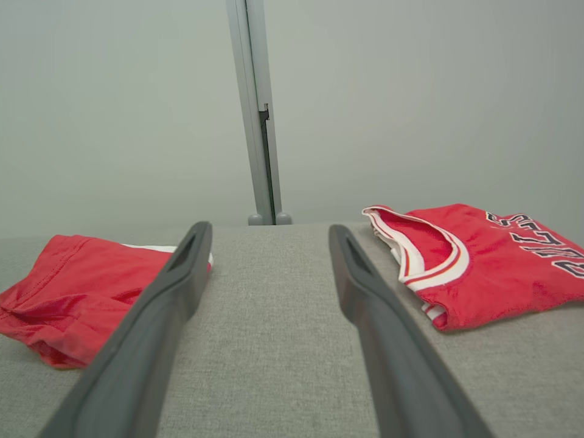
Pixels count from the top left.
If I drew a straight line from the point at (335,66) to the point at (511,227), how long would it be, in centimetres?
Somewhere around 41.5 cm.

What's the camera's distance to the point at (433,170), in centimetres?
I'd say 66.5 cm.

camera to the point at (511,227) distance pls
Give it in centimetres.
It's roughly 37.3 cm from the lens.

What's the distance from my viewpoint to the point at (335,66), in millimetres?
I'd say 581 mm.

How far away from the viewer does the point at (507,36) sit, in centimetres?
54.2 cm or so.

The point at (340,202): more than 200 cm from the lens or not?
no

